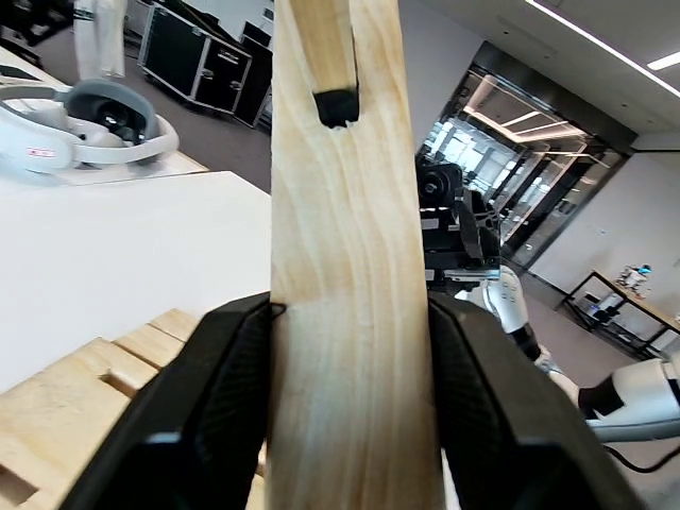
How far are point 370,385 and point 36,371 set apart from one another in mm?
314

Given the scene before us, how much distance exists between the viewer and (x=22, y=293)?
0.30 metres

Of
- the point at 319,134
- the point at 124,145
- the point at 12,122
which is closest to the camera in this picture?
the point at 319,134

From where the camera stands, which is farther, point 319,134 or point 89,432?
point 89,432

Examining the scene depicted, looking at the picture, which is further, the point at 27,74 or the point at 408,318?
the point at 27,74

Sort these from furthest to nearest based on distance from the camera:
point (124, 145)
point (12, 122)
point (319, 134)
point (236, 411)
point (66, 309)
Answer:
point (124, 145)
point (12, 122)
point (66, 309)
point (319, 134)
point (236, 411)

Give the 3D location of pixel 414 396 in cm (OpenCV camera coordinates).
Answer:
(1.6, 2.8, 7.5)

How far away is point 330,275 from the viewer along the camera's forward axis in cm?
8.1

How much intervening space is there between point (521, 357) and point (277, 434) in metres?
0.05

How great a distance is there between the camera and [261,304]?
0.261 ft

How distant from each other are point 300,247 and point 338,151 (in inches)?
1.06

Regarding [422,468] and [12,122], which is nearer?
[422,468]

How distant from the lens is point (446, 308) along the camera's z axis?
0.07 m

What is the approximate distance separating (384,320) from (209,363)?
0.04m

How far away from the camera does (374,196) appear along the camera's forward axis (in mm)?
83

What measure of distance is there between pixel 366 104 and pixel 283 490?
95mm

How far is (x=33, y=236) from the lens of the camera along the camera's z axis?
360mm

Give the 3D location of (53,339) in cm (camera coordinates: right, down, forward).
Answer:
(-25.7, 5.3, 28.1)

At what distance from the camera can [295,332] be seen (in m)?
0.08

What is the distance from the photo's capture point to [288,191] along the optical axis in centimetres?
8.5

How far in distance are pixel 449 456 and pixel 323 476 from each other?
2.8cm

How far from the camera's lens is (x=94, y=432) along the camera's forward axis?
8.61 inches

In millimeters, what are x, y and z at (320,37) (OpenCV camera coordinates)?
(-7, -61, 81)
